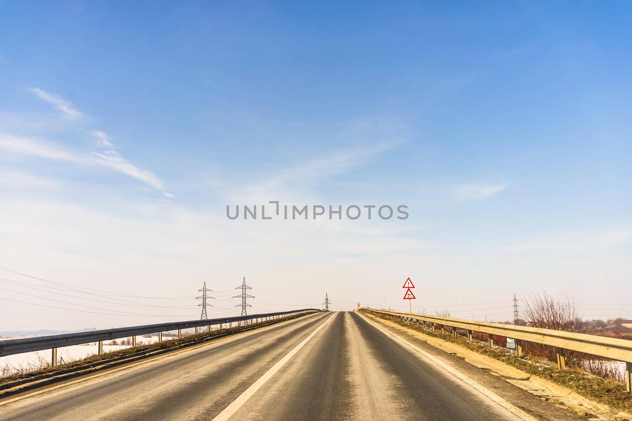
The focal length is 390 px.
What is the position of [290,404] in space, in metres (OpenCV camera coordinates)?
(-0.37, 2.79, 5.62)

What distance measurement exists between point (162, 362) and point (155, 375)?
2.07 m

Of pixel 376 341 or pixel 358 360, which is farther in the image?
pixel 376 341

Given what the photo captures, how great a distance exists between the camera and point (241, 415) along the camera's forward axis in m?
5.04

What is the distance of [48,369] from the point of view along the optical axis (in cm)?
899

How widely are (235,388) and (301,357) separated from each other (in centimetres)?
411

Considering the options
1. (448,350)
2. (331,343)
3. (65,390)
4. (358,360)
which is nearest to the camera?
(65,390)

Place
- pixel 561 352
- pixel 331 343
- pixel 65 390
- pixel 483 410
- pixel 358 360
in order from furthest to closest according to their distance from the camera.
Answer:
1. pixel 331 343
2. pixel 358 360
3. pixel 561 352
4. pixel 65 390
5. pixel 483 410

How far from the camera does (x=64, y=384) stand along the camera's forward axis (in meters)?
7.39

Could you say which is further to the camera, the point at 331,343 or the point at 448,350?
the point at 331,343

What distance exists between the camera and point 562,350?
9070 millimetres

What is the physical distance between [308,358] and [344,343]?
4.58 m

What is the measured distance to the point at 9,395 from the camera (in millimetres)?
6605

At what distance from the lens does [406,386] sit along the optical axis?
681cm

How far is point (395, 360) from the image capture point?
9961mm

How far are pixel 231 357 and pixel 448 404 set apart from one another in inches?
270

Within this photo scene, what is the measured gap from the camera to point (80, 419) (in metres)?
5.08

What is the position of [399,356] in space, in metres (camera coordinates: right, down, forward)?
(2.27, 4.00, 10.63)

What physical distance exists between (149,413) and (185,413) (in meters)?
0.51

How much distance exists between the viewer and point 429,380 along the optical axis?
730 centimetres

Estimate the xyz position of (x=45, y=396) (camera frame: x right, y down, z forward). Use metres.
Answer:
(-4.47, 3.08, 6.43)

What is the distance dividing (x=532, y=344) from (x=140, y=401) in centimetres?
1252

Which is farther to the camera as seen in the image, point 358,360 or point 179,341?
point 179,341
